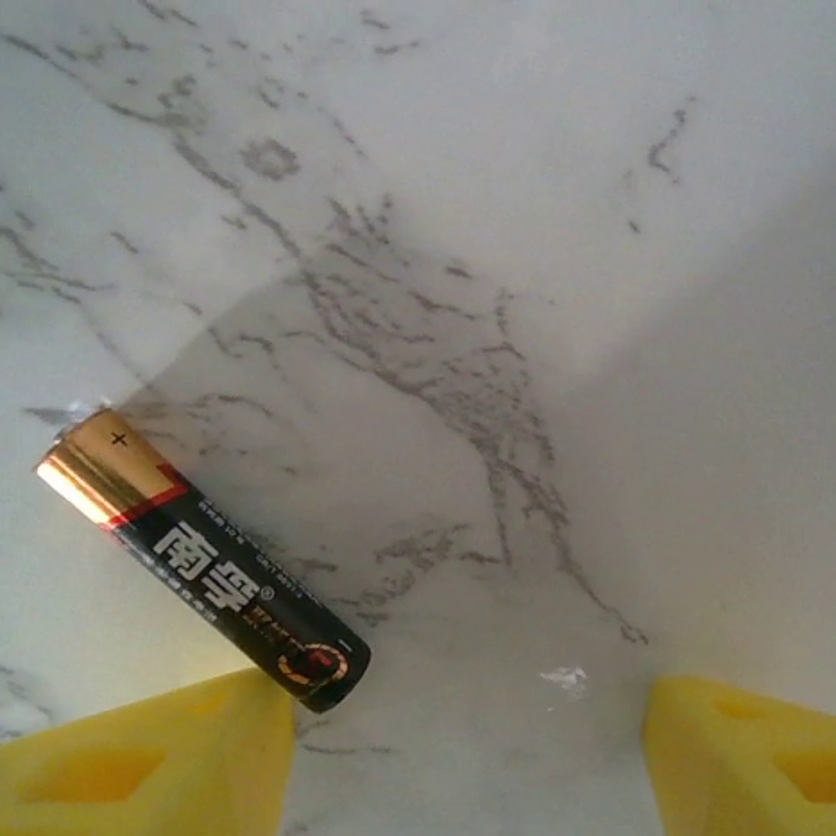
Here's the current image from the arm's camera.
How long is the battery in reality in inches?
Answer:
1.7 inches.
